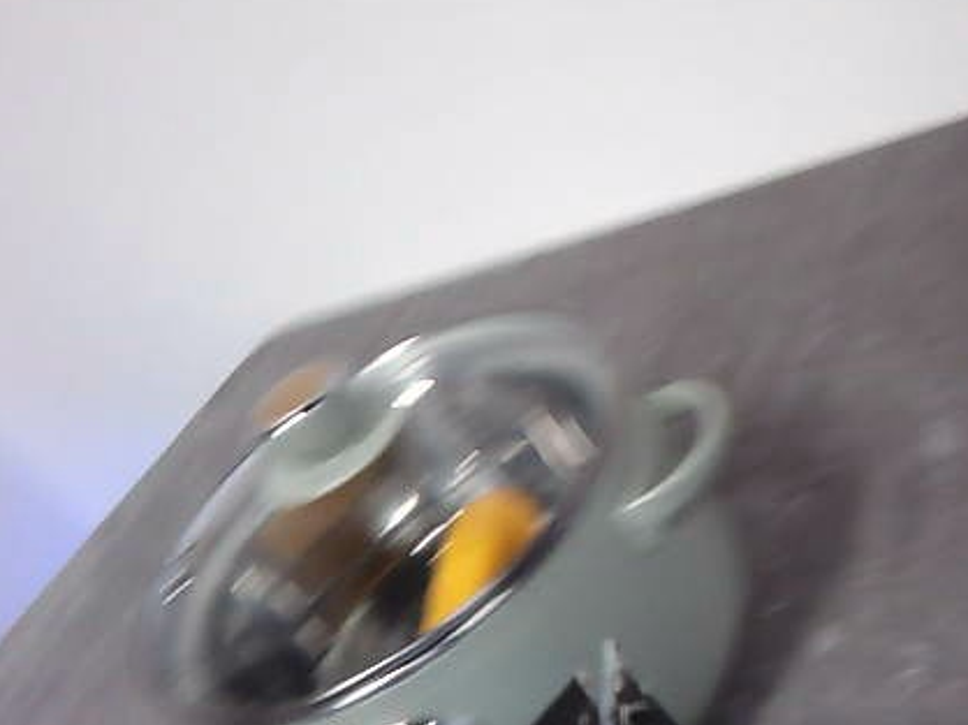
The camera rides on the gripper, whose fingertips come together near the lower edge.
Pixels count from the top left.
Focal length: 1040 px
Looking at this photo, what's the depth of the steamer at <610, 619>? A rough figure will do. The steamer at <610, 619> has a depth from the camera of 38 cm.
